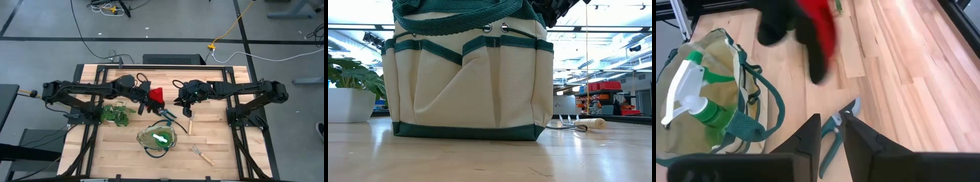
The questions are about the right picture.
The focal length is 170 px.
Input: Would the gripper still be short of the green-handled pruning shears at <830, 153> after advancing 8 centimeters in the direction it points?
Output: Yep.
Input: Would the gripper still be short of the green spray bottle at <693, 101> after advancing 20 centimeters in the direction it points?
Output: Nope.
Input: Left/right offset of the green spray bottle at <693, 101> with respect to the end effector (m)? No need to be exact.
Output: left 0.16
